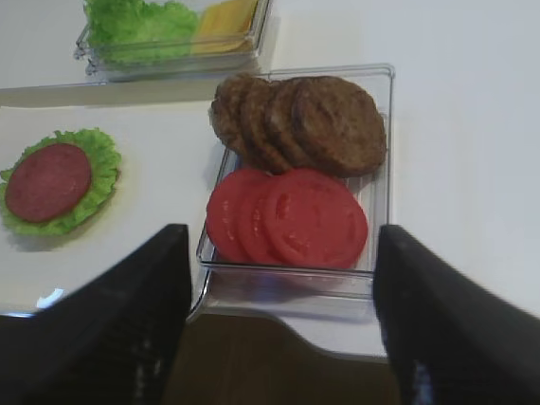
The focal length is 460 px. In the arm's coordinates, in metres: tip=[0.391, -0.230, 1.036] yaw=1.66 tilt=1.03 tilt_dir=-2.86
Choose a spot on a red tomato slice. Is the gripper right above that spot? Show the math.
Red tomato slice: pixel (315, 224)
Spot straight below the gripper: (379, 395)
Error right in the image ~ -0.029 m
Error up in the image ~ 0.108 m
Image right, in the arm's axes = (cos(yaw), sin(yaw)) = (cos(1.66), sin(1.66)) = (-0.089, 0.996)
Image up, in the arm's axes = (-sin(yaw), cos(yaw)) = (-0.996, -0.089)
Move = error right * image right + error up * image up = -0.029 * (-0.089, 0.996) + 0.108 * (-0.996, -0.089) = (-0.105, -0.038) m
Target = tip + move = (0.391, -0.230) + (-0.105, -0.038) = (0.286, -0.268) m
Distance to move = sqrt((-0.105)**2 + (-0.038)**2) = 0.112 m
Lined up (within 0.02 m)? 0.112 >= 0.02, so no
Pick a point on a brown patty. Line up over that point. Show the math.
Brown patty: pixel (336, 120)
Spot straight below the gripper: (379, 395)
Error right in the image ~ -0.007 m
Error up in the image ~ 0.192 m
Image right, in the arm's axes = (cos(yaw), sin(yaw)) = (cos(1.66), sin(1.66)) = (-0.089, 0.996)
Image up, in the arm's axes = (-sin(yaw), cos(yaw)) = (-0.996, -0.089)
Move = error right * image right + error up * image up = -0.007 * (-0.089, 0.996) + 0.192 * (-0.996, -0.089) = (-0.191, -0.024) m
Target = tip + move = (0.391, -0.230) + (-0.191, -0.024) = (0.200, -0.254) m
Distance to move = sqrt((-0.191)**2 + (-0.024)**2) = 0.193 m
Lined up to begin with (within 0.02 m)? 0.193 >= 0.02, so no
